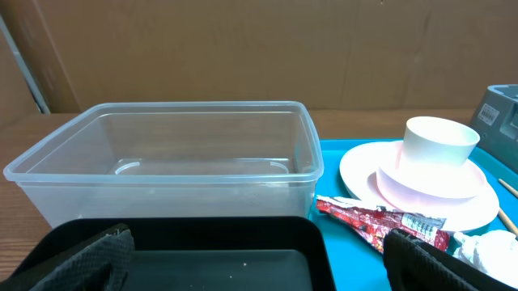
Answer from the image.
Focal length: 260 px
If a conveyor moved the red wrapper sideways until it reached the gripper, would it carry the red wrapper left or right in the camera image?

left

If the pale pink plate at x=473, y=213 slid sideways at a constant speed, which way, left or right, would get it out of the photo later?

left

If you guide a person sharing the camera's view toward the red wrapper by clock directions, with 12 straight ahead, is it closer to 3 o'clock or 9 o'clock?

3 o'clock

